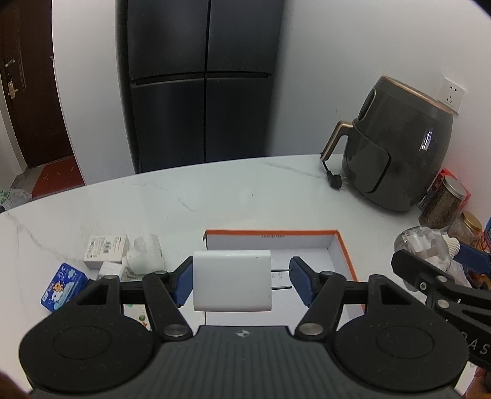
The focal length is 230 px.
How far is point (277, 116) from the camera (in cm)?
133.1
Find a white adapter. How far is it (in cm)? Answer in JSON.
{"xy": [144, 255], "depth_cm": 30.5}
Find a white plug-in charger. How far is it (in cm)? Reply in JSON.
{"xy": [232, 284], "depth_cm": 12.7}
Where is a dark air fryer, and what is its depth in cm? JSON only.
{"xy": [396, 153], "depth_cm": 39.0}
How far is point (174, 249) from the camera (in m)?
0.37
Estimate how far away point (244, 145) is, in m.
1.42
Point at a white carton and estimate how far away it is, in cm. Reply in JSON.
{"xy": [106, 247], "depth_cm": 32.7}
